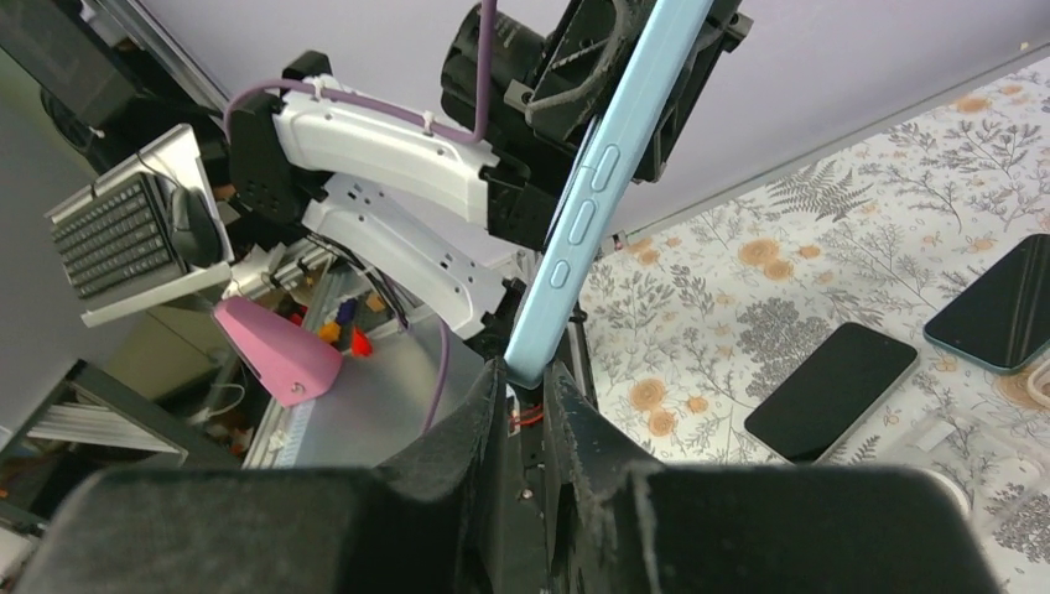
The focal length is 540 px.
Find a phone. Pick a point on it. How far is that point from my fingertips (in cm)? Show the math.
Where the fingertips would meet: pixel (527, 369), depth ≈ 14.9 cm
Phone: pixel (843, 380), depth ≈ 45.8 cm
Ahead = object depth - fingertip depth = 45.8 - 14.9 = 30.9 cm
Right of the fingertips ≈ 27.1 cm
Down from the fingertips ≈ 4.8 cm
Distance = √(ahead² + right² + down²) = √(30.9² + 27.1² + 4.8²) = 41.4 cm
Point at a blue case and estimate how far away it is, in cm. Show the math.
Pixel: (611, 155)
Edge pixels: (572, 173), (622, 195)
Apparent span = √((622 - 572)² + (195 - 173)²) = 55 px
True span ≈ 1.3 cm
Depth = focal length × true span / apparent span = 540 × 1.3 / 55 = 12.8 cm
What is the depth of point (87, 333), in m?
1.93
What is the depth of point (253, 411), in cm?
254.4
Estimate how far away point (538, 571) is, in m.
0.48
